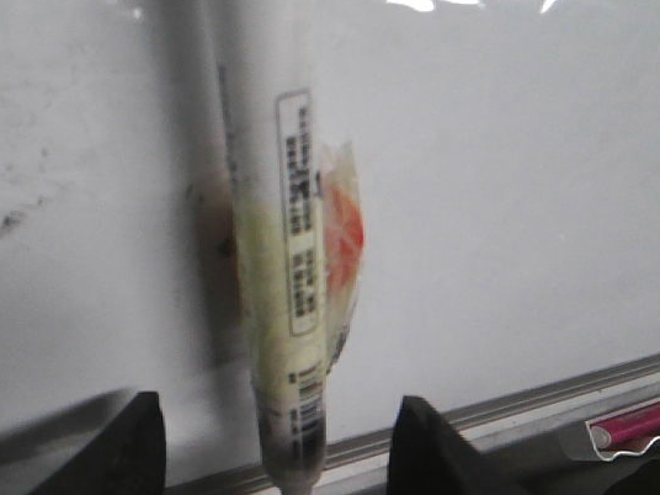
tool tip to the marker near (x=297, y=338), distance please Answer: Estimated at 23 millimetres.
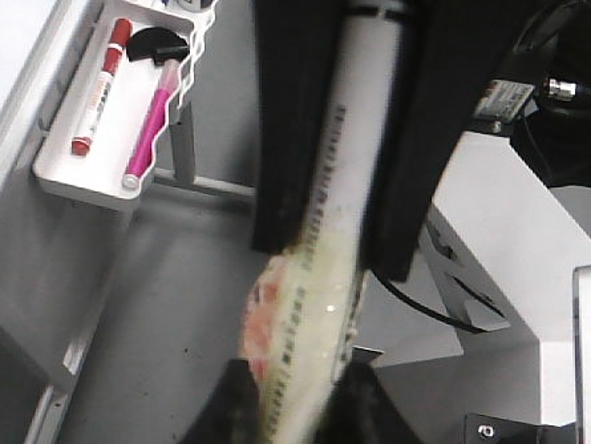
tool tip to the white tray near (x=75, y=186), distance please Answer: Estimated at 433 millimetres.
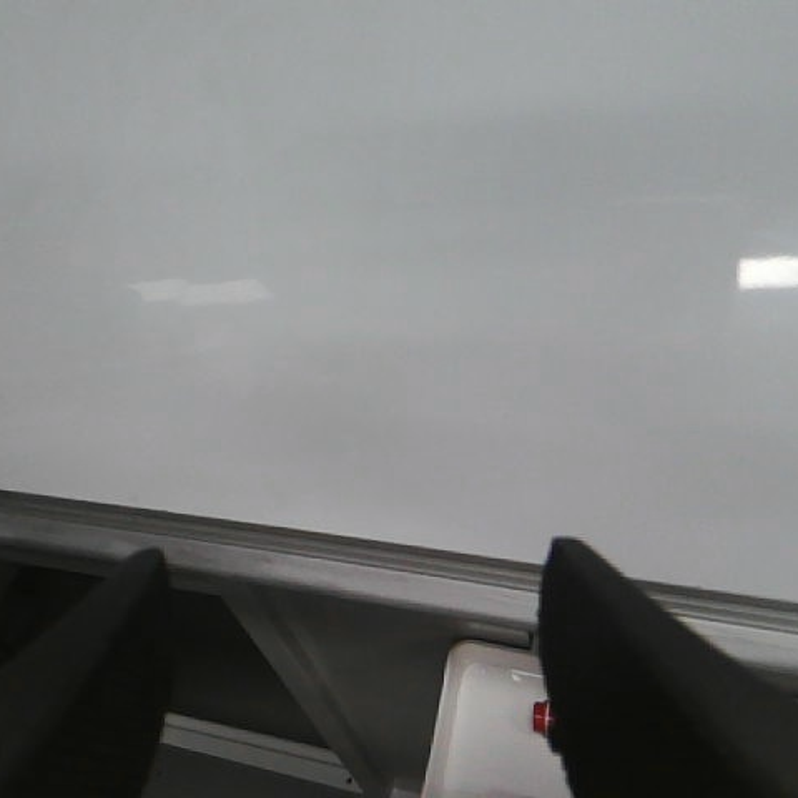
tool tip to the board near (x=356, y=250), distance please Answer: Estimated at 142 millimetres.
